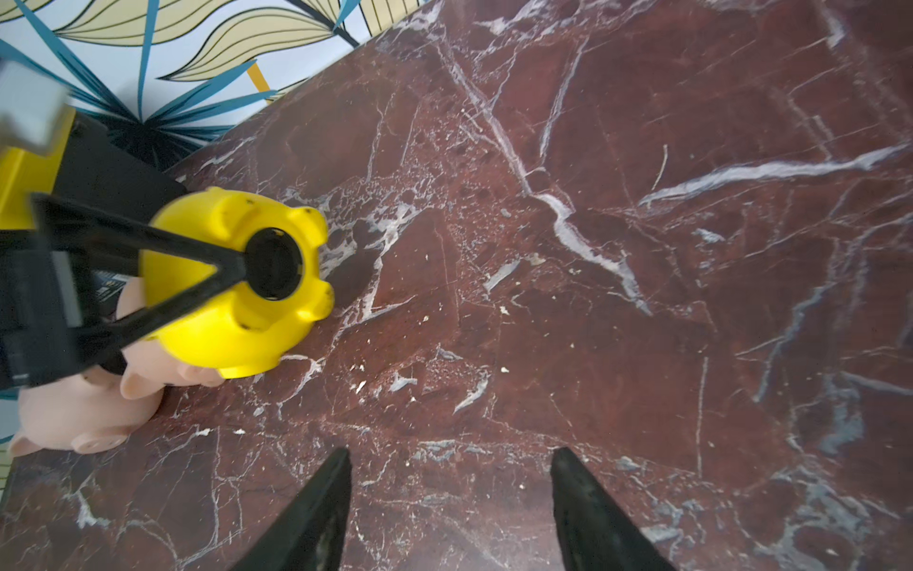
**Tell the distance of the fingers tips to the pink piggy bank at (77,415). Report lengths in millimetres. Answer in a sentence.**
Distance is 399mm.

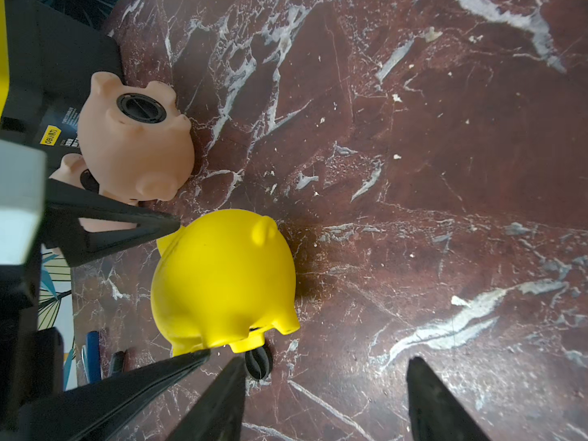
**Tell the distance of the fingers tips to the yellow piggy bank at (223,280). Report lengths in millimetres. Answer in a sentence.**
Distance is 105mm.

